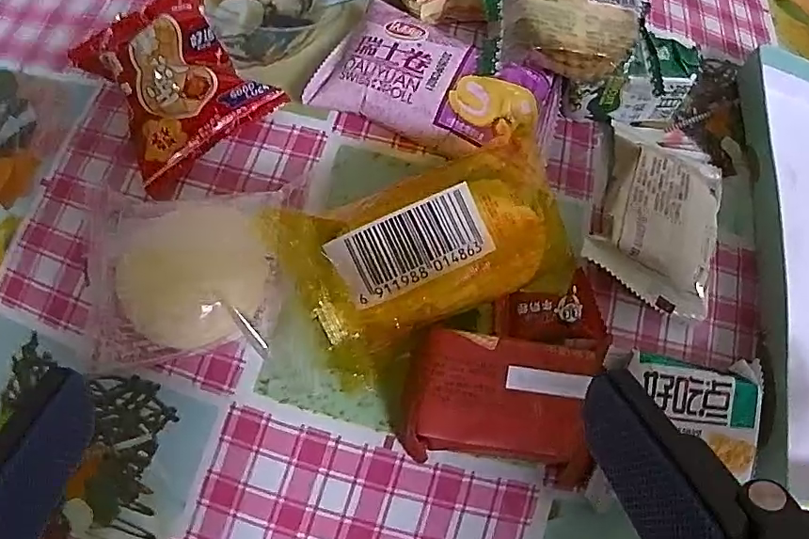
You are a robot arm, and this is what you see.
Is the barcode at x=430, y=237 more than 40 mm in width? (Y/N) Answer: N.
right or left: to end up in the horizontal centre of the frame, which way does the orange-red packet at x=163, y=55 move? Answer: Right.
relative to the barcode at x=430, y=237, is the orange-red packet at x=163, y=55 left or right in the picture? Answer: Left.
Image-space vertical direction of the orange-red packet at x=163, y=55 relative to the barcode at x=430, y=237: up or down? Answer: Up.
